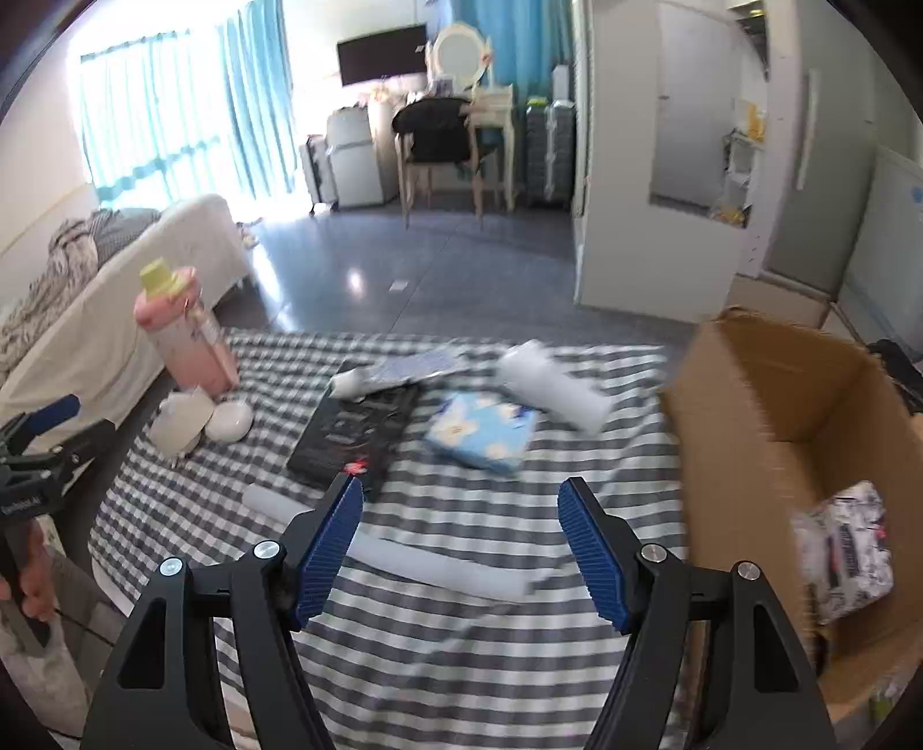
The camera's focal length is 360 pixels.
1. If this photo were mirrored top-to-bottom, would the white roll appear on the left or right of the black remote?
Right
2. If a plate must go to the left of both the white roll and the black remote in the image, which one must it go beside, the white roll or the black remote?
The black remote
